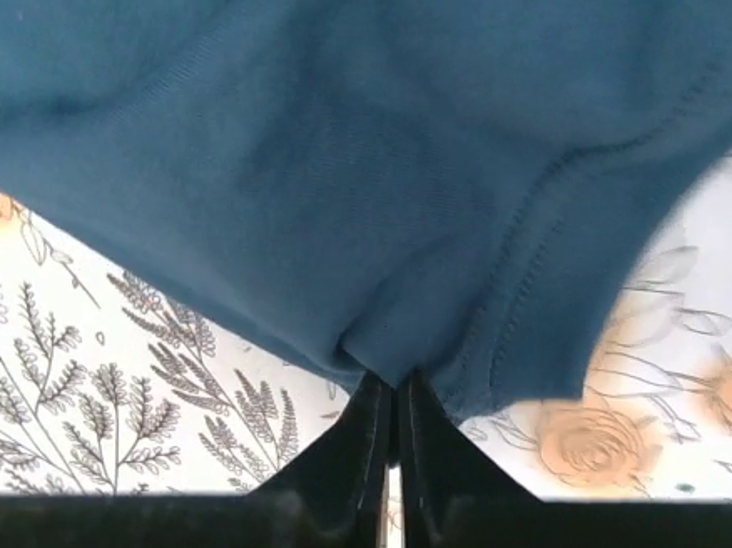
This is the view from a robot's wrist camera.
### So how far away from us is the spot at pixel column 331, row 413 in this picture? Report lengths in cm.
Depth: 17.8 cm.

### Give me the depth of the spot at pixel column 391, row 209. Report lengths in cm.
14.1 cm or so.

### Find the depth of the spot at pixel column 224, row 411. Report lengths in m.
Roughly 0.188 m from the viewpoint.

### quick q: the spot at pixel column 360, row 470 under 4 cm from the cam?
nope

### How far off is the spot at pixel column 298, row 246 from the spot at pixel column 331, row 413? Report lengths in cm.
Approximately 5.5 cm.

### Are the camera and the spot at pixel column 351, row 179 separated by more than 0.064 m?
yep

